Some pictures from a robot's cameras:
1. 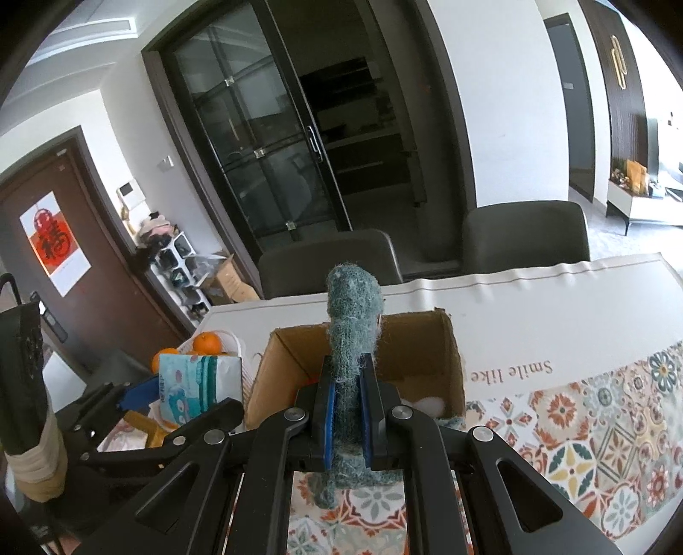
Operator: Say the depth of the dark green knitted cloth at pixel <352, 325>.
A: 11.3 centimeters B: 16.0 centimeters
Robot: A
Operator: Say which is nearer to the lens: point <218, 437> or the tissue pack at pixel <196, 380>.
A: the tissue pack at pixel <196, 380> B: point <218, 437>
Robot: B
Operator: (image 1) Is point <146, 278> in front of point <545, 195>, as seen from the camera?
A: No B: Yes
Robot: A
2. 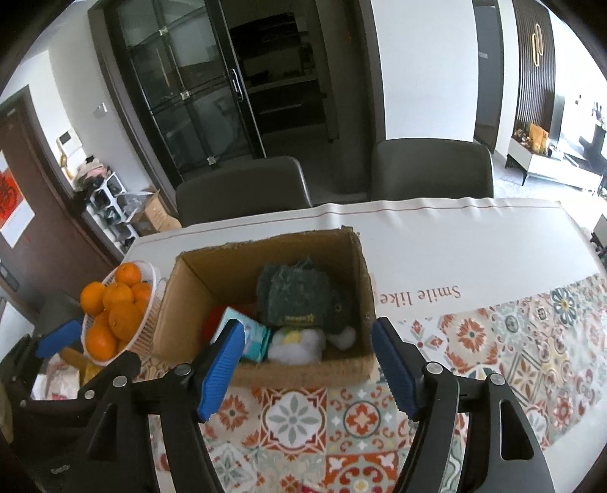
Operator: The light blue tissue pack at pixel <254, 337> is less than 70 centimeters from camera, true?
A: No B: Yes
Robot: B
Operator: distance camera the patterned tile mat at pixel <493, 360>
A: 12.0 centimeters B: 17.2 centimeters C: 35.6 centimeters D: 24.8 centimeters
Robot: D
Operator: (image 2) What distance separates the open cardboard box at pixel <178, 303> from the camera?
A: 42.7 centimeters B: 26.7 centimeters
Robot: B
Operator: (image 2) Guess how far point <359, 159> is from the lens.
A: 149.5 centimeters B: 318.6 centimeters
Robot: A
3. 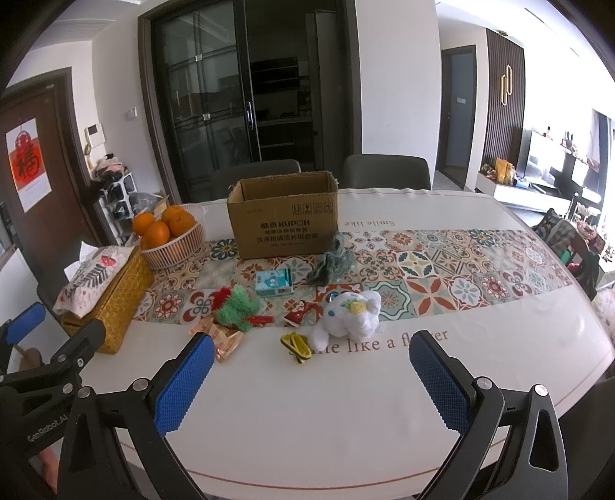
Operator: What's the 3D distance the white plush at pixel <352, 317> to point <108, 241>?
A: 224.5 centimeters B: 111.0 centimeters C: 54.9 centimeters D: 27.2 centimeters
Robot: A
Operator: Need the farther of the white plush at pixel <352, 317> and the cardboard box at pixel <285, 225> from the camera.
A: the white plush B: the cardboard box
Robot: B
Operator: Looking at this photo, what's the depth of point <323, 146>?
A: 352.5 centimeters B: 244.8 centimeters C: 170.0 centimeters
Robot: C
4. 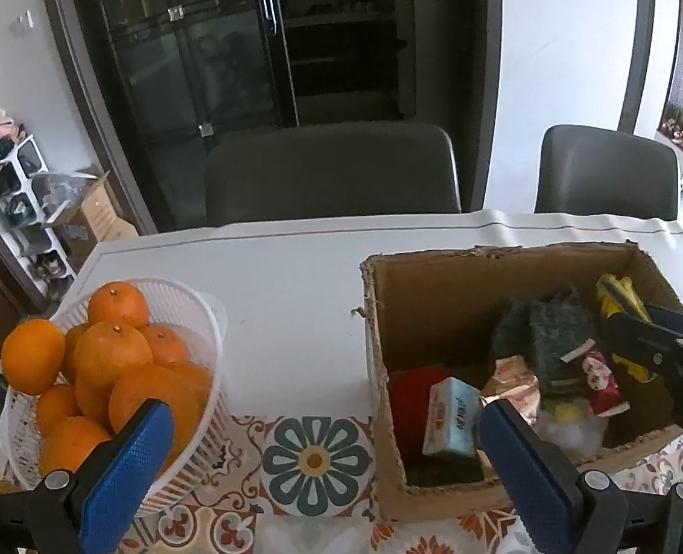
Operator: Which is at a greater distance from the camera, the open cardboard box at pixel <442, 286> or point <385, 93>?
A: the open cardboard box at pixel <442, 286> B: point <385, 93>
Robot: B
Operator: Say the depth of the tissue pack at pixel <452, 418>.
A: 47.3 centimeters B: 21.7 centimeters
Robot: B
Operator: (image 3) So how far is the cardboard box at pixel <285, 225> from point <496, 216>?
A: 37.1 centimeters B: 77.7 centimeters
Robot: B
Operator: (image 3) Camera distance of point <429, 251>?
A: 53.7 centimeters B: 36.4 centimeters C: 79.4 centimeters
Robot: A
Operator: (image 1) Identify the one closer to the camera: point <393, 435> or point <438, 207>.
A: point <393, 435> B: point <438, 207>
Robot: A
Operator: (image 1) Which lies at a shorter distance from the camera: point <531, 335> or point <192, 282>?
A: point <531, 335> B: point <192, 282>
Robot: A
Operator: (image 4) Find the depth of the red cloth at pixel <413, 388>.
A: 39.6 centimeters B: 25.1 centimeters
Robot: B
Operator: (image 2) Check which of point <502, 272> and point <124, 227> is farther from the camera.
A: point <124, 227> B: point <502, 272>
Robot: A
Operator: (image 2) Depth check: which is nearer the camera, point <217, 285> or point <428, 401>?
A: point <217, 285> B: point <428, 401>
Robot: B
